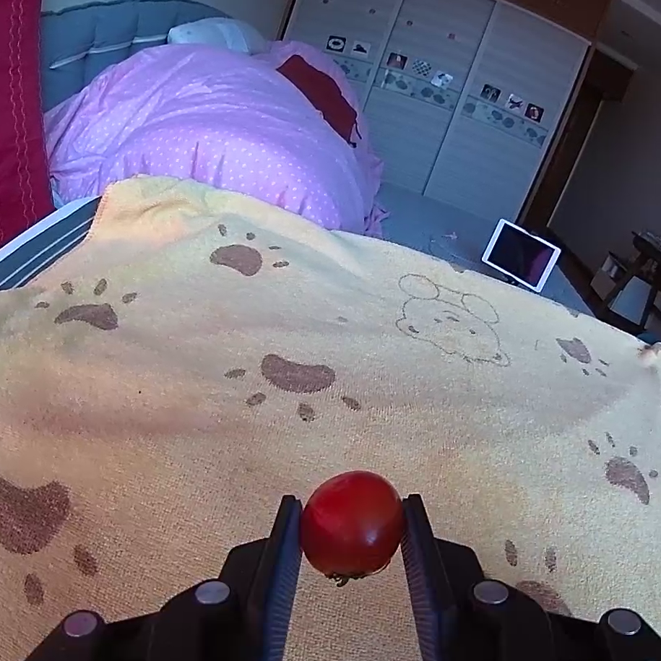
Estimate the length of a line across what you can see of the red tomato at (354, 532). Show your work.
Real size: about 2.8 cm
Edges: (333, 477), (370, 574)
Apparent size = sqrt((370 - 333)^2 + (574 - 477)^2) = 104 px
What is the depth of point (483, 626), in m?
0.07
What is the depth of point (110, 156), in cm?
83.9
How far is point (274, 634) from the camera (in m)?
0.07
